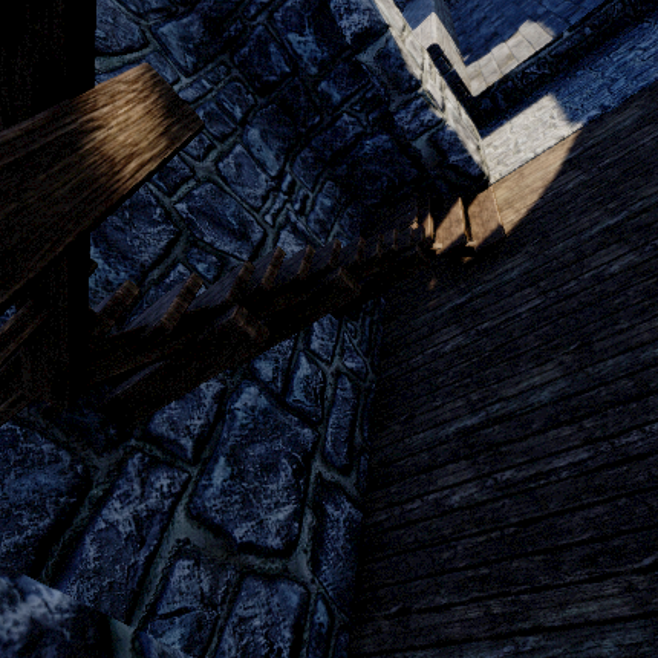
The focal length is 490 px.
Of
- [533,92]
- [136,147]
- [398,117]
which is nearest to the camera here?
[136,147]

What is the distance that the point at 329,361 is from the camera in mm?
4437

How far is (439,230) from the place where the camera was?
5433 mm

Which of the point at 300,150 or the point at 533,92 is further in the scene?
the point at 533,92

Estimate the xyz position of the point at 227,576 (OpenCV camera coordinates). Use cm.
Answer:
(-55, 134, 279)

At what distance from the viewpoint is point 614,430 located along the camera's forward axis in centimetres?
289

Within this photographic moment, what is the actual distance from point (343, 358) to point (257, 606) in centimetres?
225

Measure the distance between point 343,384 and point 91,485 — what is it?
239 cm

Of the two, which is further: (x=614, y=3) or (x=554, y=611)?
(x=614, y=3)

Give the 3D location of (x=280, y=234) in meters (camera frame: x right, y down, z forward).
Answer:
(-0.47, -0.93, 4.74)

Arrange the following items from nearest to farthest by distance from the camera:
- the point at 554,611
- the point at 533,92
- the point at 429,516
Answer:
the point at 554,611 < the point at 429,516 < the point at 533,92

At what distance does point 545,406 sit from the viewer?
3.33 metres

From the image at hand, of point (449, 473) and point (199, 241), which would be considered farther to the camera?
point (199, 241)

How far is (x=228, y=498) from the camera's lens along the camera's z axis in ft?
9.89

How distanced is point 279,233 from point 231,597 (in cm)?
309

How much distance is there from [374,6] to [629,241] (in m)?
3.67

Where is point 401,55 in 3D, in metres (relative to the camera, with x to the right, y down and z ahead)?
(0.80, -3.00, 5.15)

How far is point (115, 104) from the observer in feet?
3.35

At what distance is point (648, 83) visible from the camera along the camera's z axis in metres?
5.08

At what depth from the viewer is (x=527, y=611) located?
8.57ft

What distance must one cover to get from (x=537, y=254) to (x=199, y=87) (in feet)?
12.1

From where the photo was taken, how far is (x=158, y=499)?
267 centimetres

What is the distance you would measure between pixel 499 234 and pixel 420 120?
170 cm
